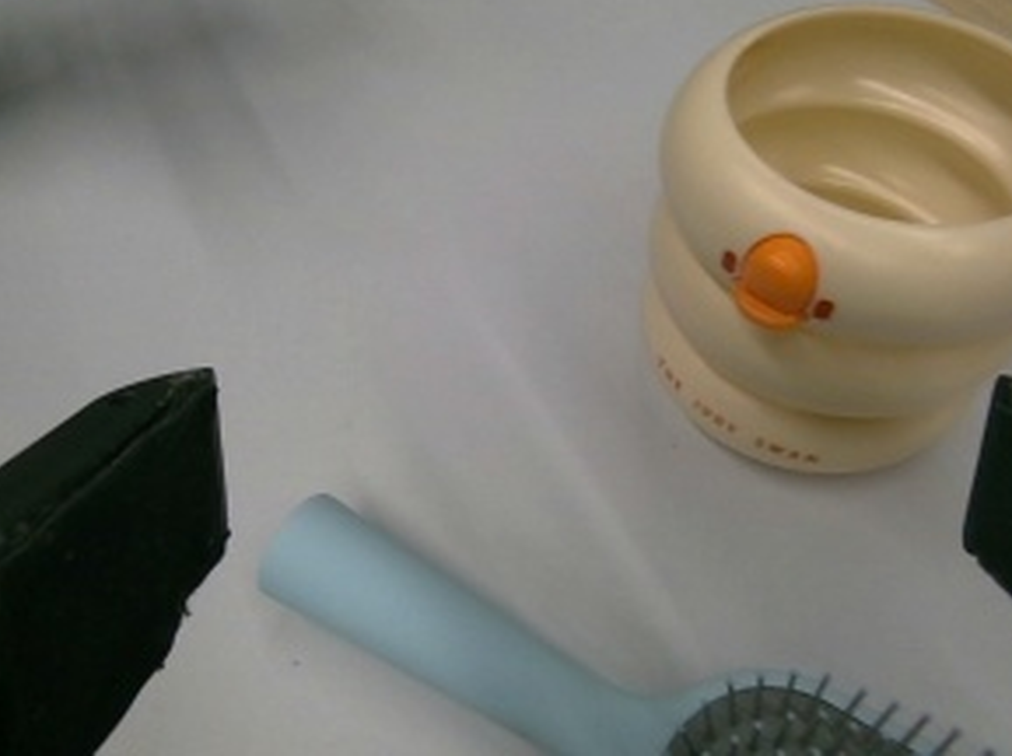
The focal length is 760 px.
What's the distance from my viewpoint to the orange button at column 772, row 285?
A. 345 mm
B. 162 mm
B
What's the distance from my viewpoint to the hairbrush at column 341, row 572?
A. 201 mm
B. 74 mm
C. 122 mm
A
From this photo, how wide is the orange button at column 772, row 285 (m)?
0.015 m.
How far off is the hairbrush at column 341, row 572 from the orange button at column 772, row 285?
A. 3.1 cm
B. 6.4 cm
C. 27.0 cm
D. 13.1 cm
D
